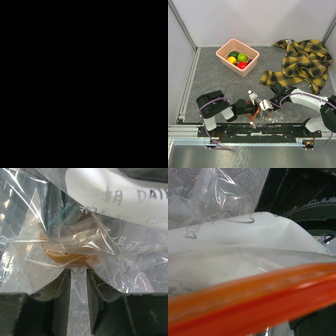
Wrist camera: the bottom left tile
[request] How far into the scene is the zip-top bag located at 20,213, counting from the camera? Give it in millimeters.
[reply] roughly 152 millimeters
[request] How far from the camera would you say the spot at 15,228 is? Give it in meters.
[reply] roughly 0.157 meters
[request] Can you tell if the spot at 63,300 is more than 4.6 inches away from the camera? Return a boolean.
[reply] false
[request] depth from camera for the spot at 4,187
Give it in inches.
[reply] roughly 5.7 inches
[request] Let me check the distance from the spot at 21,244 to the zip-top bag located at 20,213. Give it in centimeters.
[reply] roughly 3.7 centimeters
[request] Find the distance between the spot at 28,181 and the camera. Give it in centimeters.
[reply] roughly 14.1 centimeters
